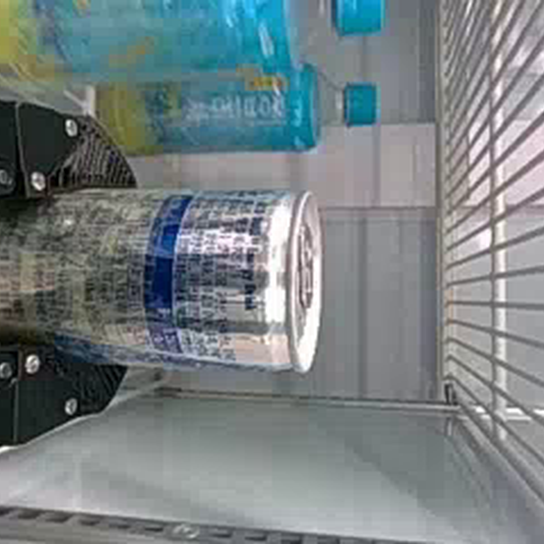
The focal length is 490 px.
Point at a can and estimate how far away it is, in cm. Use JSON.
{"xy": [141, 277], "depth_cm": 13.3}
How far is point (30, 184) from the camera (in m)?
0.132
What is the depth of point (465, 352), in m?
0.447
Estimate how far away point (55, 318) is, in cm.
13.6
